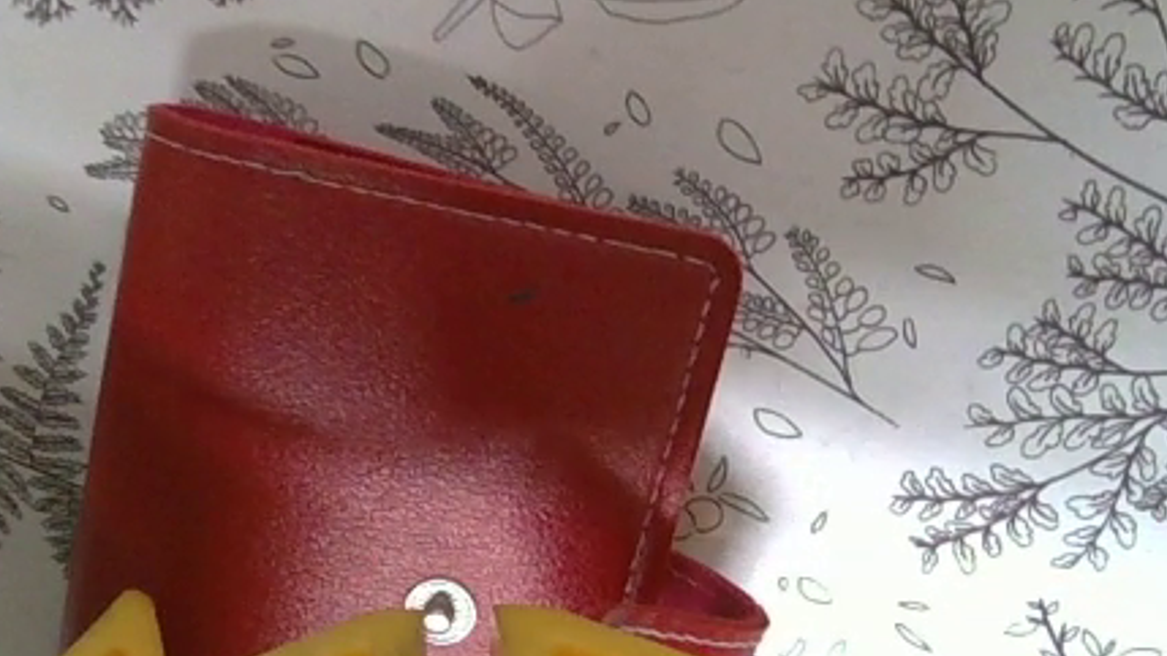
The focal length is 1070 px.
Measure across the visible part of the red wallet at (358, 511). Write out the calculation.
True size ≈ 8.3 cm
Opposite edges: (90, 465), (717, 574)
Size in pixels = √((717 - 90)² + (574 - 465)²) = 636 px
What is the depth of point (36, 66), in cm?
14.5
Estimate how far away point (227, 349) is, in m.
0.126
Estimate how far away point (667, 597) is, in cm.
13.3
